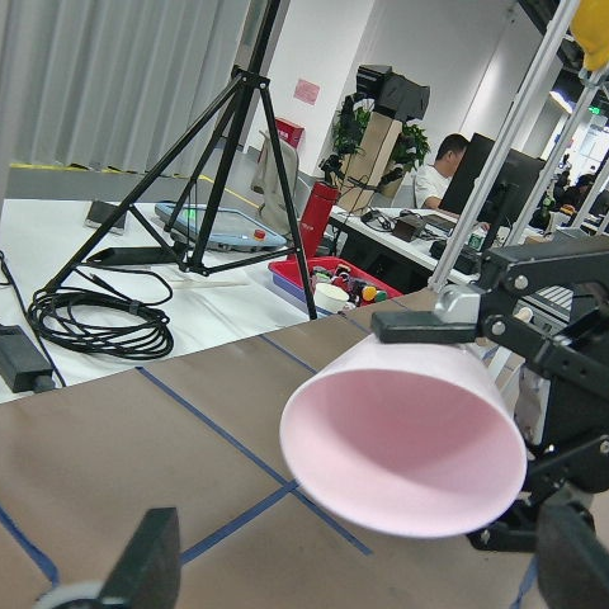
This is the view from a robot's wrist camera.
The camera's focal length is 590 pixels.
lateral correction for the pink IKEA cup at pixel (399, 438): right
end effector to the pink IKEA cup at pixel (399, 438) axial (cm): 9.4
